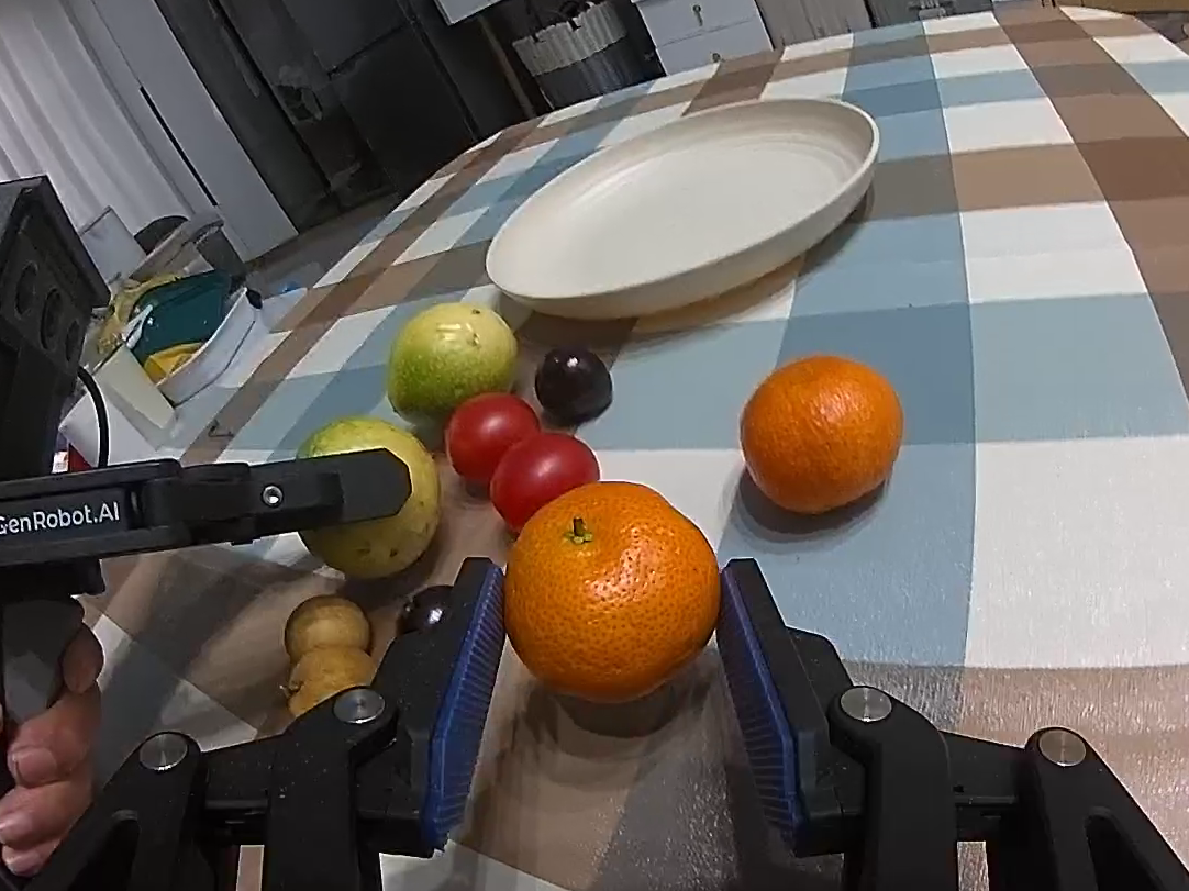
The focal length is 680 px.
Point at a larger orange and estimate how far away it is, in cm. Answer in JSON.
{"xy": [610, 582], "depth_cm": 11.5}
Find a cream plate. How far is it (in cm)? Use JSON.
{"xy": [677, 215], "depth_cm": 33.3}
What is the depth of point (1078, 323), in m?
0.174
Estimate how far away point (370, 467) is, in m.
0.170
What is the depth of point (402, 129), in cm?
233.9
